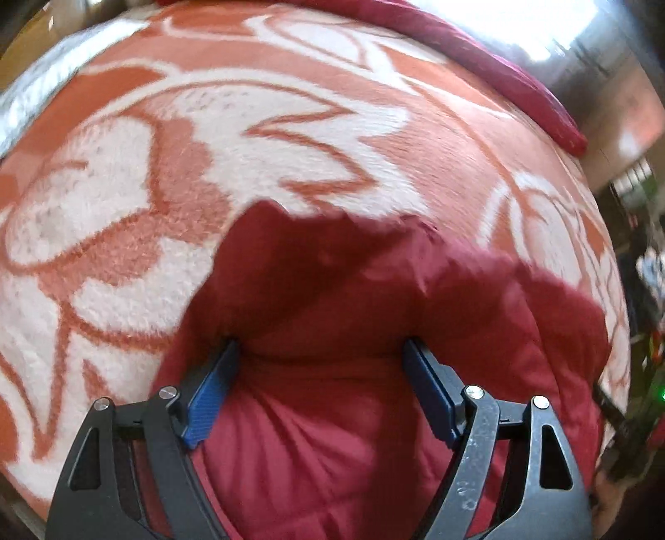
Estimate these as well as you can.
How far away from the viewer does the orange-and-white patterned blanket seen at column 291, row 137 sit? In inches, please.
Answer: ~8.4 in
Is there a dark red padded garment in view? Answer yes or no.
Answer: yes
